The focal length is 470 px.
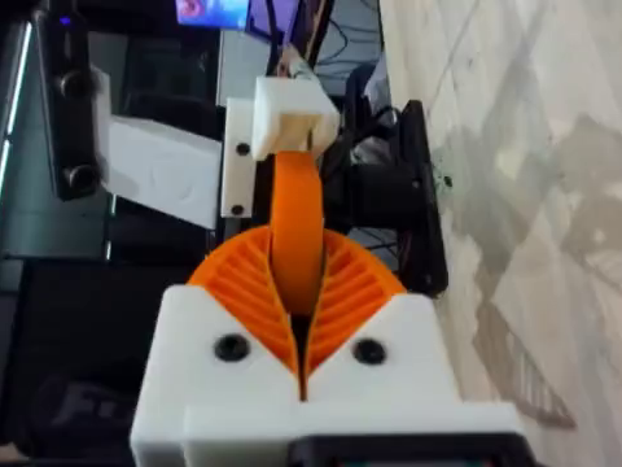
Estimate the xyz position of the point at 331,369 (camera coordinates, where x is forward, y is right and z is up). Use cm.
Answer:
(13.4, 0.6, -3.8)

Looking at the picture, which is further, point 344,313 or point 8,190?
point 8,190

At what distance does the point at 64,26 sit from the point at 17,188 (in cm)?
239.5

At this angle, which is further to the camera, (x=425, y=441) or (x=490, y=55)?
(x=490, y=55)

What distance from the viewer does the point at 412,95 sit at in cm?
52.5

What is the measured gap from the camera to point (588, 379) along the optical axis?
0.26 m

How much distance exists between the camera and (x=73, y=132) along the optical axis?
0.970 feet

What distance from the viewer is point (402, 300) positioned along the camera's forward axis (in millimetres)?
162

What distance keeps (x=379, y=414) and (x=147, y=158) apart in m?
0.24

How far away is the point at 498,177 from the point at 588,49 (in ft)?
0.34

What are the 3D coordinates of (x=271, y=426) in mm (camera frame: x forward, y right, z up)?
(111, -9, -45)

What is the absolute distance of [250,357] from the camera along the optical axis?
0.14 meters

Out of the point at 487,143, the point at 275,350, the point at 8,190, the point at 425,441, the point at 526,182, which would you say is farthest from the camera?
the point at 8,190

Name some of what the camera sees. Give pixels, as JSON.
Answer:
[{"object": "holder", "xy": [288, 117]}]

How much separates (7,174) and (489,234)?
99.38 inches

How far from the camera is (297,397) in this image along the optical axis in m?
0.13

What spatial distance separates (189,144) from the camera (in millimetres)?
292

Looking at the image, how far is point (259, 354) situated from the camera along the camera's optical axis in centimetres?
13.8
